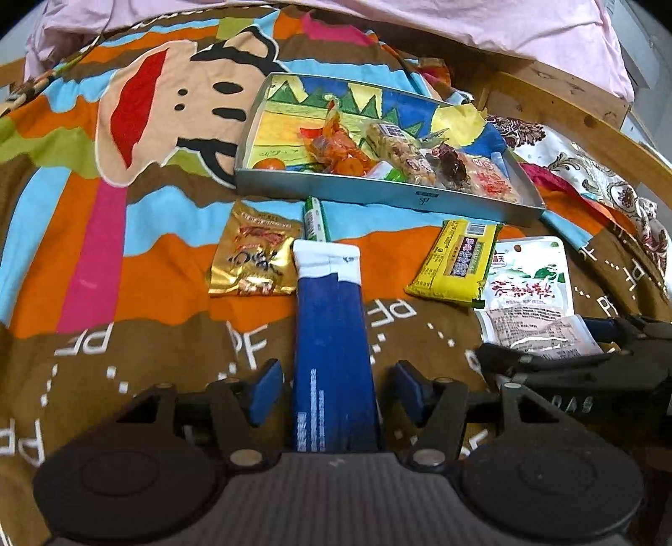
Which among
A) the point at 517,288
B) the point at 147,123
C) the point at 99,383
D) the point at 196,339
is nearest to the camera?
the point at 99,383

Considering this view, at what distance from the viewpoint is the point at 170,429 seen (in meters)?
0.07

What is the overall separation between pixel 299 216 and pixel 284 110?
0.698 feet

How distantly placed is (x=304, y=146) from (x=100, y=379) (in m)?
0.31

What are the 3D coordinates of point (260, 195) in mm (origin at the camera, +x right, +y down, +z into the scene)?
(-73, -90, 275)

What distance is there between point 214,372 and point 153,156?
251mm

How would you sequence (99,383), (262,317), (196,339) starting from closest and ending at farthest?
(99,383) < (196,339) < (262,317)

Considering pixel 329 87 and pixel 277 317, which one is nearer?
pixel 277 317

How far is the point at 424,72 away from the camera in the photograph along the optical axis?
21.45 inches

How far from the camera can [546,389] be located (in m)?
0.12

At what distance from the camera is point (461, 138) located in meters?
0.42

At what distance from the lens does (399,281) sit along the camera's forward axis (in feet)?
0.74

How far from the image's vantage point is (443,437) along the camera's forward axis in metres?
0.07

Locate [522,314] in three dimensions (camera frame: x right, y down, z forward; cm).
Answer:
(13.9, 1.7, 20.5)

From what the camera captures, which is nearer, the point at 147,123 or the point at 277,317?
the point at 277,317

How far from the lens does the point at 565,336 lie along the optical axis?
181mm

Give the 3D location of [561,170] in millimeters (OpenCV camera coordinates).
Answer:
(345, -188, 363)

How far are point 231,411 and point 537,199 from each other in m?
0.40

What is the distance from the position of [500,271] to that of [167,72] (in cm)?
47.3

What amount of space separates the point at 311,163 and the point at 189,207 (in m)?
0.15

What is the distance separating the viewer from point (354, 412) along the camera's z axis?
0.13 meters

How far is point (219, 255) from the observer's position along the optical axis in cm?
19.5

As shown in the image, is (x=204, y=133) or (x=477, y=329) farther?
(x=204, y=133)
